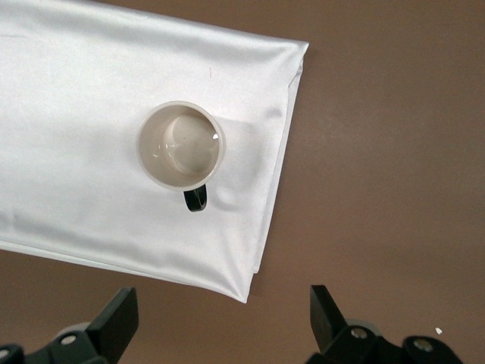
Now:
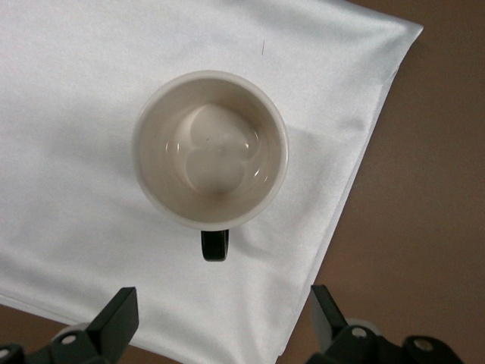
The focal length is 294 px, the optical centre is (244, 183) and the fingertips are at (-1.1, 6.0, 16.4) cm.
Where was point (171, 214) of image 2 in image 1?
[167, 185]
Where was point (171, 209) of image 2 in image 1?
[167, 183]
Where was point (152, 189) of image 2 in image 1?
[154, 174]
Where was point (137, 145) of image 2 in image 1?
[140, 148]
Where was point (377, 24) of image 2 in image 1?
[279, 46]
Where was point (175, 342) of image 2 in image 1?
[186, 272]
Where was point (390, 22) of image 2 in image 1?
[287, 43]
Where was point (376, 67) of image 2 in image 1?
[282, 74]
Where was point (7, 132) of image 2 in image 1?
[59, 154]
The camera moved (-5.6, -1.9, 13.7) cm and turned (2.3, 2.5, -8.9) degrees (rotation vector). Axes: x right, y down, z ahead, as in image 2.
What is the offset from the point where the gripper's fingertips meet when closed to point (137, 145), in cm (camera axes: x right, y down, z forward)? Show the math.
Match in image 1: (140, 148)
Lens distortion: small
Without the rotation = (140, 148) rotated by (-2.3, -2.5, 8.9) degrees = (132, 143)
Shift in x = 132 - 137 = -5 px, too small to triangulate
Estimated depth ~ 19.3 cm
Right of the camera = (x - centre x) * depth / focal length = (137 - 244) * 19.3 / 294 = -7.0 cm
Down from the camera = (y - centre y) * depth / focal length = (145 - 183) * 19.3 / 294 = -2.5 cm
From the fingertips = (right, down, depth) - fingertips = (-7.0, -2.5, 19.3) - (-1.1, 6.0, 16.4) = (-5.9, -8.5, 2.9) cm
Between the fingers? no
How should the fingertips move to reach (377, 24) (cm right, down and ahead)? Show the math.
Match in image 1: (279, 46)
Lens distortion: small
Without the rotation = (279, 46) rotated by (-2.3, -2.5, 8.9) degrees = (285, 67)
Shift in x = 285 - 377 = -92 px
Pixels from centre = 285 - 244 = 41 px
Depth = (focal length * move right - pixels from centre * move ahead) / shift = (294 * (-5.6) - 41 * 13.7) / (-92) = (-1646.4 - 561.7) / (-92) = -2208.1 / (-92) = 24.0 cm
Right of the camera ~ 11.0 cm
Down from the camera ~ -13.1 cm
From the fingertips = (right, down, depth) - fingertips = (11.0, -13.1, 24.0) - (-1.1, 6.0, 16.4) = (12.1, -19.1, 7.6) cm
Between the fingers? no
